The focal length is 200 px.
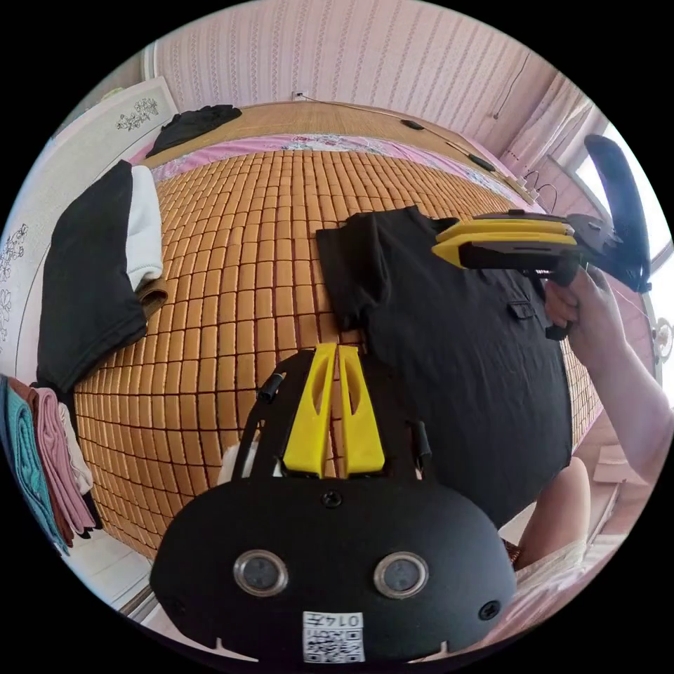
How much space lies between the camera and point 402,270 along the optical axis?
0.322 meters

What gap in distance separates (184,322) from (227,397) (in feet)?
0.437

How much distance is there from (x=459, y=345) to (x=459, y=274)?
0.158m

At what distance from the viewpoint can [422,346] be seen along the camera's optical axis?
0.283m

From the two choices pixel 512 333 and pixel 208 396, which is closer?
pixel 208 396

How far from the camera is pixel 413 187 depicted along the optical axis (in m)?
0.434

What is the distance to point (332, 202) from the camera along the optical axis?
1.181ft

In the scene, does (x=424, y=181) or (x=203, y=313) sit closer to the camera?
(x=203, y=313)

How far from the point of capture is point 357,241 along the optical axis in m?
0.319

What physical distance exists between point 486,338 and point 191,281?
529 mm

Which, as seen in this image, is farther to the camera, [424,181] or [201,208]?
[424,181]

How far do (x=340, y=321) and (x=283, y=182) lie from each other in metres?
0.376

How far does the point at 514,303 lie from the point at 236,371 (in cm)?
57.9

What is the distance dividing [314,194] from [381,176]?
0.227 meters

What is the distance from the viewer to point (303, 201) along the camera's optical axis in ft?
1.127

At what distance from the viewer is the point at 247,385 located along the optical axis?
226 millimetres

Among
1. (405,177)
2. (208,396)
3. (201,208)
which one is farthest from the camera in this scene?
(405,177)

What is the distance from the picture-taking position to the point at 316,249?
0.309 metres

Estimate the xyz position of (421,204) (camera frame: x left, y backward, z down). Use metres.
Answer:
(-0.204, -0.408, -0.351)

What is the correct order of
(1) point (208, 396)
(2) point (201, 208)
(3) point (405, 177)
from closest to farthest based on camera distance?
(1) point (208, 396)
(2) point (201, 208)
(3) point (405, 177)

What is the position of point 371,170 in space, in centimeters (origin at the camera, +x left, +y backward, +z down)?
(-8.5, -43.1, -48.5)

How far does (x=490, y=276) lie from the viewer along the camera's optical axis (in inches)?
14.54

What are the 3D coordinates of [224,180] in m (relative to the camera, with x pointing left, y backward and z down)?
(0.293, -0.340, -0.404)
